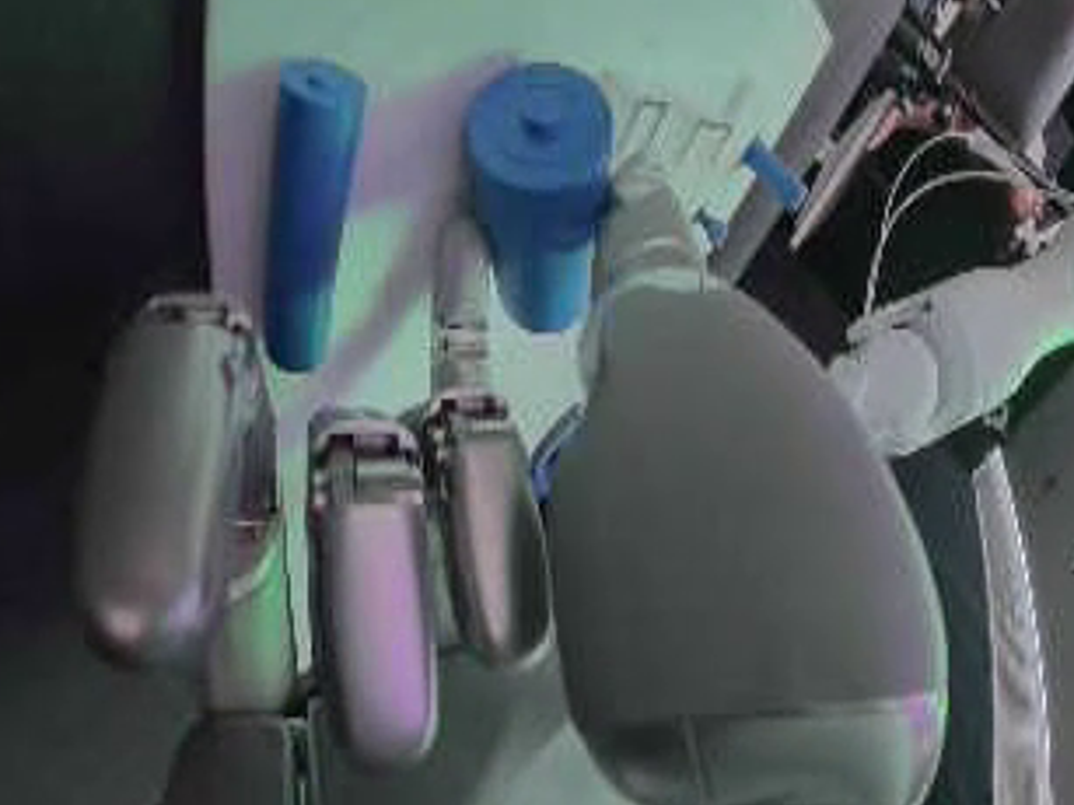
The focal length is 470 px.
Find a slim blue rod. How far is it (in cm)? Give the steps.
Location: (309, 208)
Endpoints: (291, 373), (326, 60)
Size in pixels = sqrt((326 - 291)**2 + (373 - 60)**2) = 315 px
True size ~ 5.1 cm
Distance = focal length * true size / size in pixels = 470 * 5.1 / 315 = 7.6 cm
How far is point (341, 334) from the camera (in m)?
0.122
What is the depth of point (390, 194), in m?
0.106
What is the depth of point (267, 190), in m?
0.081
